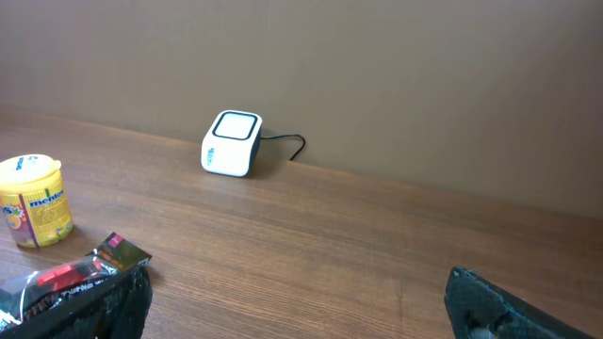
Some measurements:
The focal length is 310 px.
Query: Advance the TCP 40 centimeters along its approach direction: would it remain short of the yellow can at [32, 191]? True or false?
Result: false
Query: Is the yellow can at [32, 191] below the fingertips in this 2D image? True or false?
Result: false
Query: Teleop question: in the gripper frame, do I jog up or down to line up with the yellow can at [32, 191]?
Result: down
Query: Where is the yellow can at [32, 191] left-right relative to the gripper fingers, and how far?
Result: 278 millimeters to the left
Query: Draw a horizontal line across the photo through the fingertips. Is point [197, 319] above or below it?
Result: below
